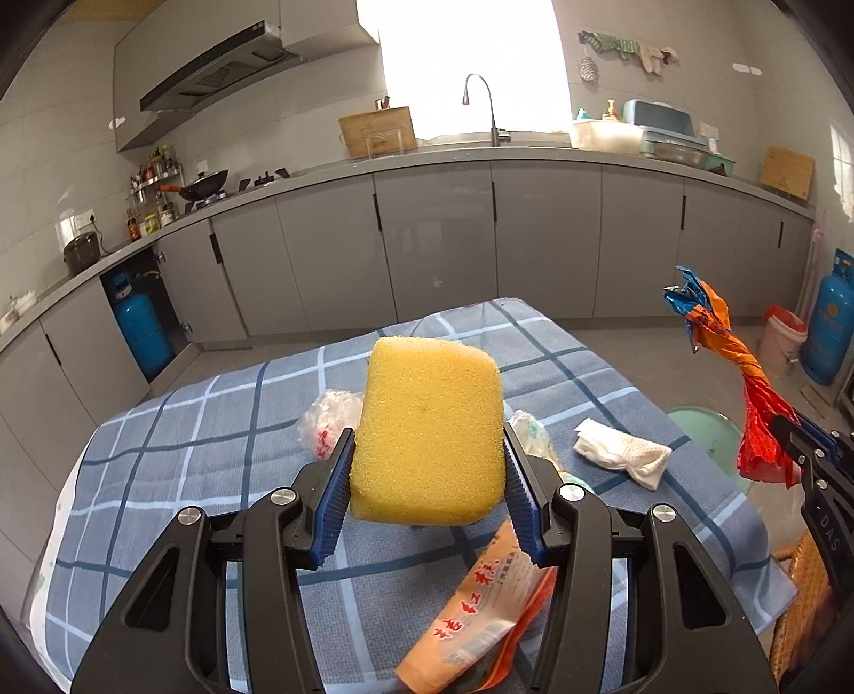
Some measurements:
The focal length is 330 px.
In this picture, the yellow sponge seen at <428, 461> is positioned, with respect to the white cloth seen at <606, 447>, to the left.
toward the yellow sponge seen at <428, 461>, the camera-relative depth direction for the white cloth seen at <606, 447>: closer
